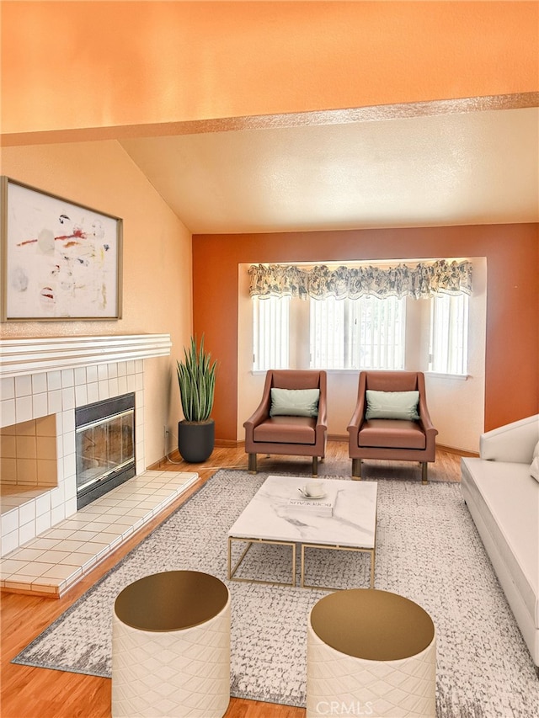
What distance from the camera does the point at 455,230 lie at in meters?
5.55

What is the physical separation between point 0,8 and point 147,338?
266 cm

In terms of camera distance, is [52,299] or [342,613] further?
[52,299]

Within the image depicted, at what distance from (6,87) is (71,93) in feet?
0.94

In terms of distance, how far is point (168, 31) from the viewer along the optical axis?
2016mm

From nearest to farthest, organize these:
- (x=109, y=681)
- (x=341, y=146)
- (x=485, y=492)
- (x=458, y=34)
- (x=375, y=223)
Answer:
(x=458, y=34) < (x=109, y=681) < (x=485, y=492) < (x=341, y=146) < (x=375, y=223)

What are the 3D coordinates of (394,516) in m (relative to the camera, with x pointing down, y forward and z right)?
(1.18, 3.96, 0.93)

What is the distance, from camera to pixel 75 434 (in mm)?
3834

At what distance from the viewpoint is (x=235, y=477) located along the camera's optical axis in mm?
4957

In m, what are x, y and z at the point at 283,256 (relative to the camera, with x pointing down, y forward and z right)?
(-1.16, 5.99, 0.16)

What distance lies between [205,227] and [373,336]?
2.42m

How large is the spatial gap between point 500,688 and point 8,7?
11.0ft

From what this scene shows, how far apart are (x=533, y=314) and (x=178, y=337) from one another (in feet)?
12.1

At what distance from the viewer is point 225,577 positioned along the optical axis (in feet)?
9.87

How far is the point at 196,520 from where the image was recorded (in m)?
3.85

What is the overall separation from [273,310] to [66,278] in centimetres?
328

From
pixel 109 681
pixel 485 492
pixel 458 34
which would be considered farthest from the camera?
pixel 485 492

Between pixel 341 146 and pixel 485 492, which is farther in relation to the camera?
pixel 341 146

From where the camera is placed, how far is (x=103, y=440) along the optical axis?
4.25 m

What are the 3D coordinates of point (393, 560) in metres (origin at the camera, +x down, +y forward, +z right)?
(1.22, 3.22, 0.75)

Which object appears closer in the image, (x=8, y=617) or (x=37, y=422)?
(x=8, y=617)

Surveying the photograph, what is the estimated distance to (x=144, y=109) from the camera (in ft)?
6.71

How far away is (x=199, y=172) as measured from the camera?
4.80 meters
